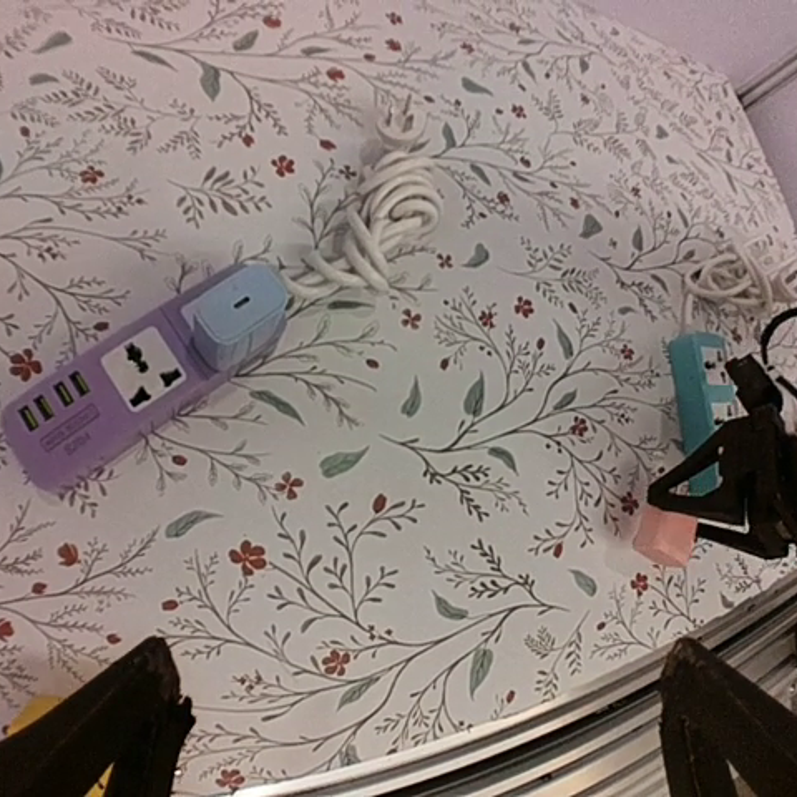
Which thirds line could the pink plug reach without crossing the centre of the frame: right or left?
right
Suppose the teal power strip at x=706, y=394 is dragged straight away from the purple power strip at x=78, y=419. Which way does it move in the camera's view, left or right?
right
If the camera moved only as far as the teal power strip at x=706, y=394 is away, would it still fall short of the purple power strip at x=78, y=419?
no
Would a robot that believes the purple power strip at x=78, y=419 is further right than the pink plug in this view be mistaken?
yes
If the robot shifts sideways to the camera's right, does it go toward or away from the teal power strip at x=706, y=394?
toward
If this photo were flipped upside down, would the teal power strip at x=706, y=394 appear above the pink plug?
no
